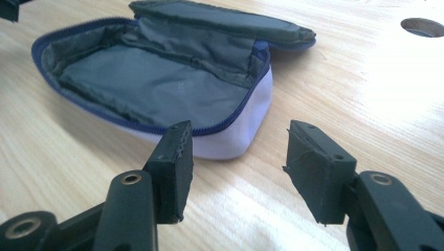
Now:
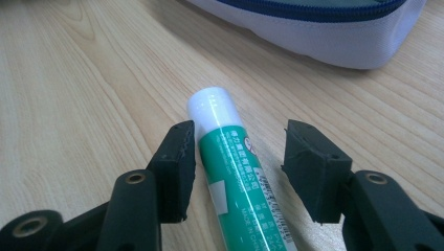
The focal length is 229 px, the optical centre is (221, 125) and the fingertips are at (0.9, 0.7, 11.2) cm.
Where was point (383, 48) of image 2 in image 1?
[237, 144]
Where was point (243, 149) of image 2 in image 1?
out of view
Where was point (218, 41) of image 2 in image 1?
[114, 140]
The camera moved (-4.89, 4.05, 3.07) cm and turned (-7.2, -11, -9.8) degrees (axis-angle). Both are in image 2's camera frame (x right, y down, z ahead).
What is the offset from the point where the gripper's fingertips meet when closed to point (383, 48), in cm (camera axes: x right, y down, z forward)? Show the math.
In image 1: (237, 144)
Lens distortion: small
Without the rotation = (237, 144) rotated by (7.2, 11, 9.8) degrees = (281, 122)
Disparity in x = 281 - 383 = -102 px
Pixels from centre = 281 - 221 = 60 px
Depth = (focal length · move right - pixels from centre · move ahead) / disparity = (229 · (-4.89) - 60 · 3.07) / (-102) = (-1119.81 - 184.2) / (-102) = -1304.01 / (-102) = 12.8 cm
Right of the camera = (x - centre x) · depth / focal length = (383 - 221) · 12.8 / 229 = 9.1 cm
Down from the camera = (y - centre y) · depth / focal length = (48 - 125) · 12.8 / 229 = -4.3 cm
From the fingertips = (right, down, depth) - fingertips = (9.1, -4.3, 12.8) - (0.9, 0.7, 11.2) = (8.2, -5.0, 1.6) cm
Would the fingertips close on that exact spot? no
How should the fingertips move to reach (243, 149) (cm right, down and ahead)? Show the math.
In image 1: out of view, so can't triangulate
Estimated depth ≈ 8.6 cm
Right of the camera = (x - centre x) · depth / focal length = (243 - 221) · 8.6 / 229 = 0.8 cm
Down from the camera = (y - centre y) · depth / focal length = (149 - 125) · 8.6 / 229 = 0.9 cm
From the fingertips = (right, down, depth) - fingertips = (0.8, 0.9, 8.6) - (0.9, 0.7, 11.2) = (-0.1, 0.2, -2.6) cm
Would the fingertips close on that exact spot? maybe
